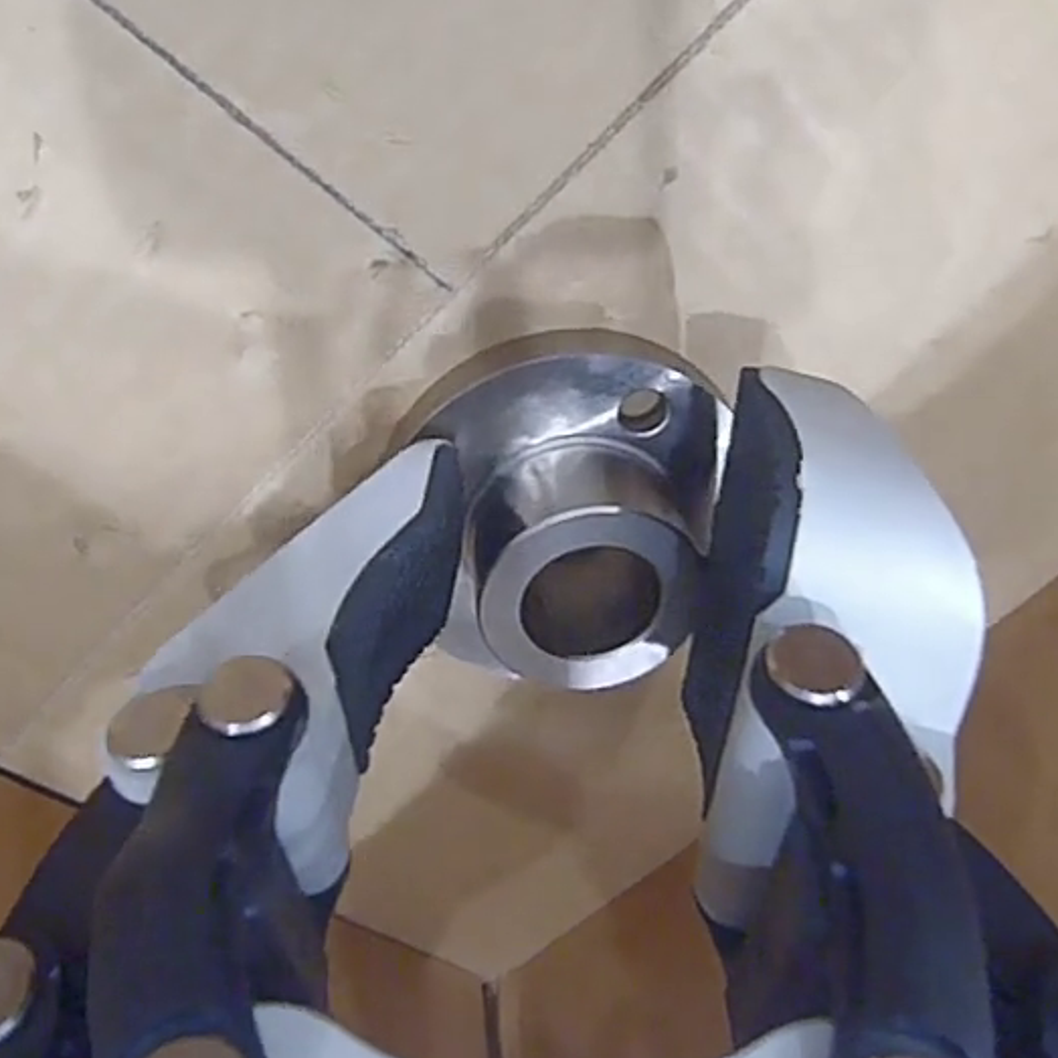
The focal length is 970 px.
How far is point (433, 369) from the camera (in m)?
0.124
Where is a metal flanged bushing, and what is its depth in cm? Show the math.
Pixel: (585, 437)
Endpoints: (520, 676), (578, 331)
Span in the image = √((578 − 520)² + (676 − 331)²) = 350 px
True span ≈ 4.5 cm
Depth = focal length × true span ÷ span in the image = 970 × 4.5 ÷ 350 = 12.5 cm
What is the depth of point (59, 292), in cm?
11.4
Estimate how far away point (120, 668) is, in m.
0.143
